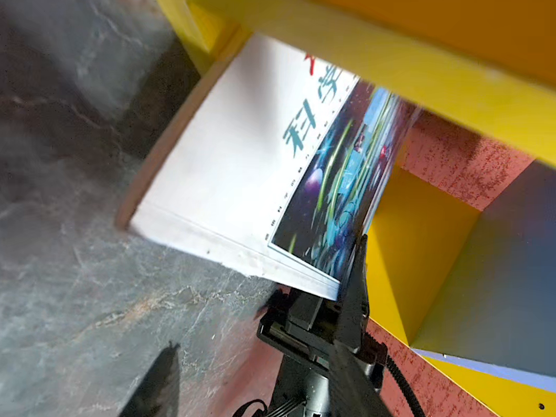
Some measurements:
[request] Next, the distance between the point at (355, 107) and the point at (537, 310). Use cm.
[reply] ~12.2 cm
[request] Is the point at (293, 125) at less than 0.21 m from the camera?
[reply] yep
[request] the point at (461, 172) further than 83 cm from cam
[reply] nope
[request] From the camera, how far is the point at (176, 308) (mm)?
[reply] Maybe 174 mm.
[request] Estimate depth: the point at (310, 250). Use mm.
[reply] Close to 198 mm.
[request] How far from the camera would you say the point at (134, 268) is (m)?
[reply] Somewhere near 0.128 m.
